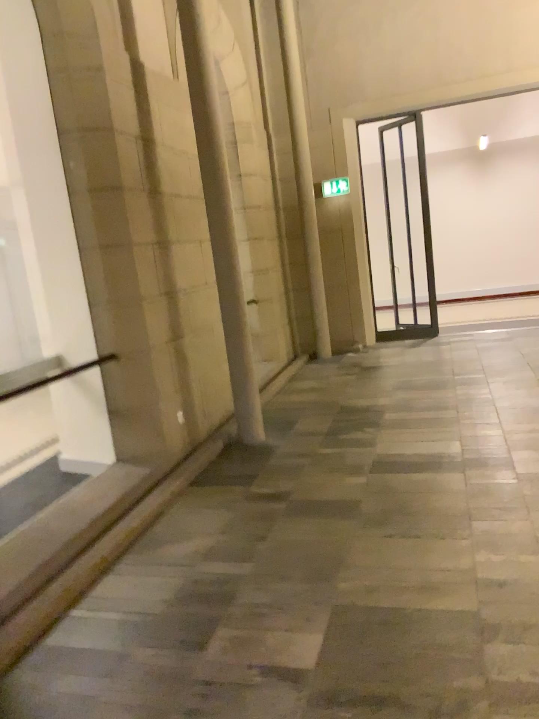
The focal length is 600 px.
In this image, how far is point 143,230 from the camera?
447 cm

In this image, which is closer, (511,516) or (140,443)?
(511,516)

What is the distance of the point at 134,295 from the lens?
4.35 meters

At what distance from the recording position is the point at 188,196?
4914mm

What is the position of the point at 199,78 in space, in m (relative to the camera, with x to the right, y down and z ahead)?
(-0.51, -2.03, 4.49)

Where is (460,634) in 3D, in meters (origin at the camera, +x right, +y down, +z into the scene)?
(0.74, 1.09, 2.31)

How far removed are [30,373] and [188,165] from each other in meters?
2.03

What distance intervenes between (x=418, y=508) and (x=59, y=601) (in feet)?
6.31

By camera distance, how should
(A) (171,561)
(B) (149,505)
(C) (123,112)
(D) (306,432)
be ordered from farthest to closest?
(D) (306,432)
(C) (123,112)
(B) (149,505)
(A) (171,561)

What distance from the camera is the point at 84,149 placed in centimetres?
410

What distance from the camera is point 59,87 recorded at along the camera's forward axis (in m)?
4.03

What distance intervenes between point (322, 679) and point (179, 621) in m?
0.73

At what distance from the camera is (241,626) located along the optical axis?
2514mm

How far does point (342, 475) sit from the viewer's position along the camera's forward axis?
3994 millimetres

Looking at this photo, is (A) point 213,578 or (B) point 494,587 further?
(A) point 213,578

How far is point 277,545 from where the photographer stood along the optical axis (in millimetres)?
3168

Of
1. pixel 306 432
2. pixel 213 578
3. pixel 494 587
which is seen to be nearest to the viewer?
pixel 494 587

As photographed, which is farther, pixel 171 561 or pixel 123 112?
pixel 123 112

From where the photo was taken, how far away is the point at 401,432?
15.2 feet

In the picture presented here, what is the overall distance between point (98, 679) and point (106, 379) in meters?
2.38

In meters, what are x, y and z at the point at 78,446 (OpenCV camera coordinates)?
(-1.48, 0.74, 4.70)

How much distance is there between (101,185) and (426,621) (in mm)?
3358

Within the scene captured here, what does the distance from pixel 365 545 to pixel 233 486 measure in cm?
124
